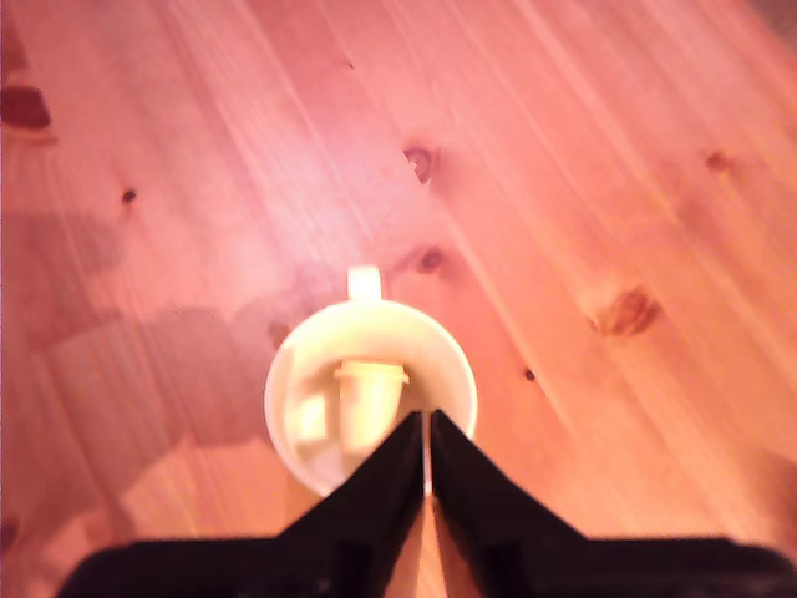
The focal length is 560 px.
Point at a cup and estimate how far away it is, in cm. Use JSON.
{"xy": [369, 329], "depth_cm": 24.7}
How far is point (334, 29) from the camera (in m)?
0.387
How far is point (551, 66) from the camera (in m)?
0.396
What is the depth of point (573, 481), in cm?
29.4
